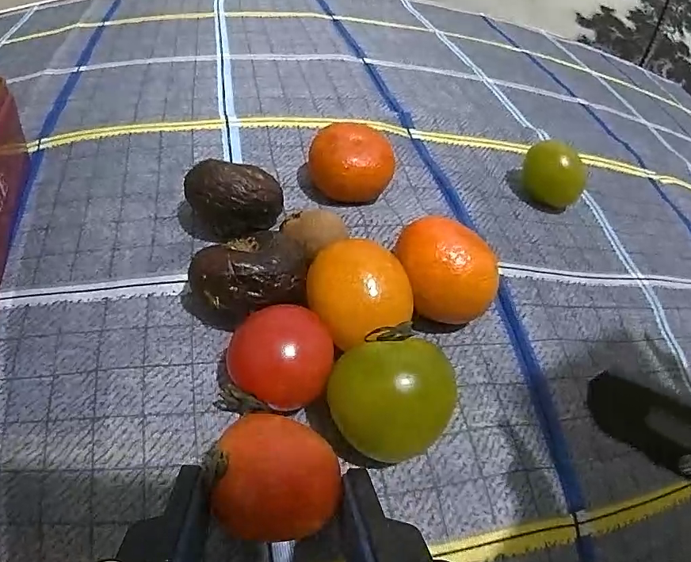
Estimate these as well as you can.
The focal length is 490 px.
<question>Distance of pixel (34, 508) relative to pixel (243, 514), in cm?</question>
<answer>6.8 cm</answer>
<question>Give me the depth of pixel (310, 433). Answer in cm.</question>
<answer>11.5 cm</answer>
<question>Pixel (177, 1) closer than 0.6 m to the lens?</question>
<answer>yes</answer>
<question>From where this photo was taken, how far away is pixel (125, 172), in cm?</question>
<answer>21.2 cm</answer>
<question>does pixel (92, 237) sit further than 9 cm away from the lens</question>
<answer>yes</answer>
